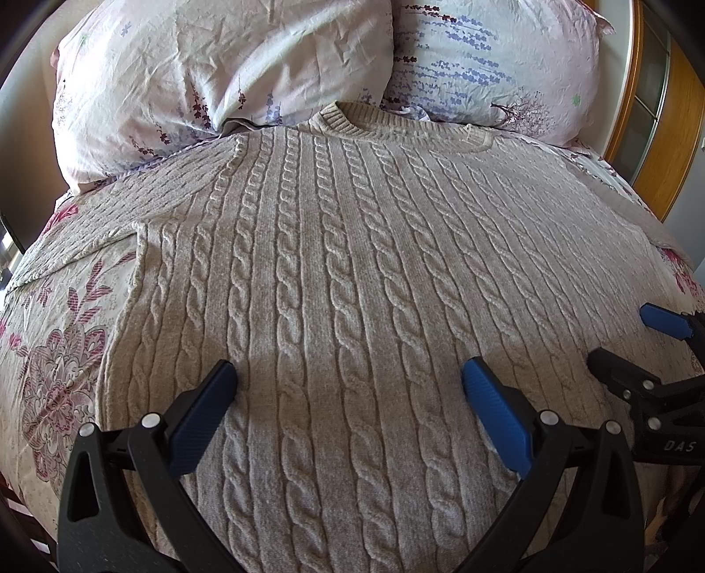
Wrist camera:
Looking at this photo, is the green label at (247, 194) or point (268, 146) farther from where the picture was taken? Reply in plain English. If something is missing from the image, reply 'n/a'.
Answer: n/a
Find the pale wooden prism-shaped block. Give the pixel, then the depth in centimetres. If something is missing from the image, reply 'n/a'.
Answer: n/a
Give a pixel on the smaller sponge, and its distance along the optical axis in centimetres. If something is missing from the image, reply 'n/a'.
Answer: n/a
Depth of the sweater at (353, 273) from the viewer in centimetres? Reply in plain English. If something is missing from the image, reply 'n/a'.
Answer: Looks like 15.3 centimeters.
